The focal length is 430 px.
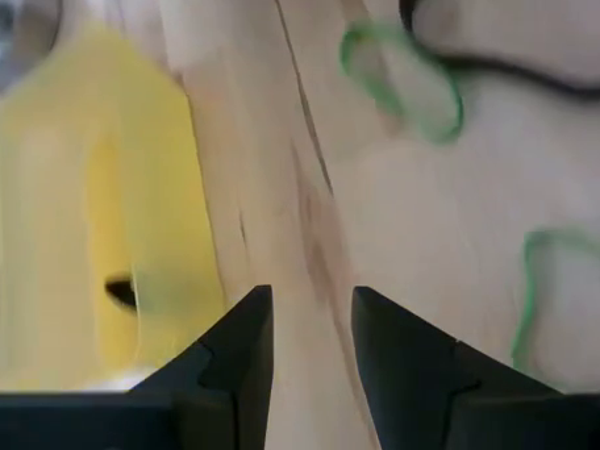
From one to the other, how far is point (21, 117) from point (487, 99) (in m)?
0.28

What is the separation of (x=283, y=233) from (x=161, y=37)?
0.18 m

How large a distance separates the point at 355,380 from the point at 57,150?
257 mm

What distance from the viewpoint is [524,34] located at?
18.0 centimetres

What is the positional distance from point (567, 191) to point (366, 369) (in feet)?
0.39

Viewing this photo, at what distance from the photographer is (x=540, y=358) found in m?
0.16

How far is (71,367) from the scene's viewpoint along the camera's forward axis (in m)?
0.27

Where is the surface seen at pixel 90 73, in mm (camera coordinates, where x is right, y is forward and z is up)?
(-126, 248, 91)

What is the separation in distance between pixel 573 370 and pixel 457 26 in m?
0.15

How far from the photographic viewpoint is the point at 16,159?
0.900ft

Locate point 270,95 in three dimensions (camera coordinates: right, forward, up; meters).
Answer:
(-0.017, 0.238, 0.072)

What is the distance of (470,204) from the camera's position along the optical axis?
0.18 m

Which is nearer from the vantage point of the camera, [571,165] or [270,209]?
[571,165]

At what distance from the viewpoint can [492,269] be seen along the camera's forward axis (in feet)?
0.56

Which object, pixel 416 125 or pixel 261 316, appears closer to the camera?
pixel 261 316

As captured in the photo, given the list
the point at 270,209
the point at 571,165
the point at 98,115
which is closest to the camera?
the point at 571,165

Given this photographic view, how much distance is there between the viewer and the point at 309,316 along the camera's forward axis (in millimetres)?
207

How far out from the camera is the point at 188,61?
275 mm

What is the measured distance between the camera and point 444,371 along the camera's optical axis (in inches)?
2.55

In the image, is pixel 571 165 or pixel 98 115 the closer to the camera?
pixel 571 165

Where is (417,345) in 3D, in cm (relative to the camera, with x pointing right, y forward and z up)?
(2.0, 7.4, -2.1)

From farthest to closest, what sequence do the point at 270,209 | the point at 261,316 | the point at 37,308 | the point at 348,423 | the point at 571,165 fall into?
the point at 37,308 → the point at 270,209 → the point at 348,423 → the point at 571,165 → the point at 261,316

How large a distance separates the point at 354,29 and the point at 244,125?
7.8 cm
